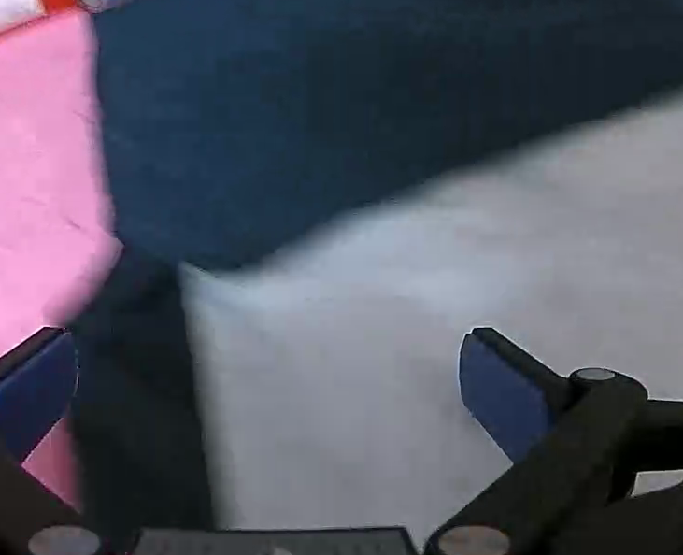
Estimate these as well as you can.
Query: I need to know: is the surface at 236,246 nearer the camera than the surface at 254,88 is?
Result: Yes
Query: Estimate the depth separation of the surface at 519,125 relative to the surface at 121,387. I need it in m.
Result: 0.054
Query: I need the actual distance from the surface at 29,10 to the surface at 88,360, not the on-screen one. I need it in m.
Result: 0.410
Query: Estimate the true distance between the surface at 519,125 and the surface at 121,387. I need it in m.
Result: 0.159
